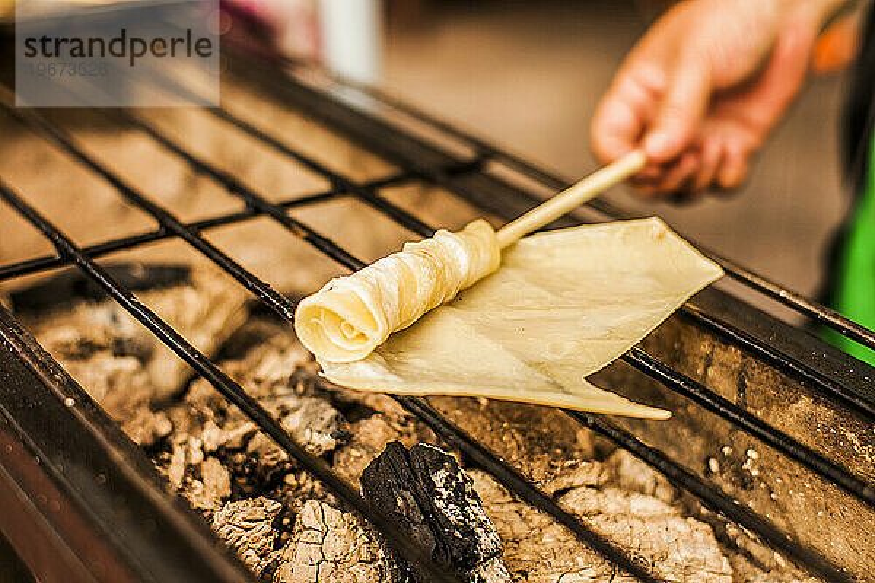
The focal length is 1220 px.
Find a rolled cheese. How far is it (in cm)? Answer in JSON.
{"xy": [394, 292], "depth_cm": 49.7}
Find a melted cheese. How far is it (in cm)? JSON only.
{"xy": [541, 321], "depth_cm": 53.8}
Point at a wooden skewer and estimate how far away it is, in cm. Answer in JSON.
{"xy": [572, 197], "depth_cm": 60.2}
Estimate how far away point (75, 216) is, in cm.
78.5
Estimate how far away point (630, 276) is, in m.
0.574
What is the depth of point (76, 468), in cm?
44.4
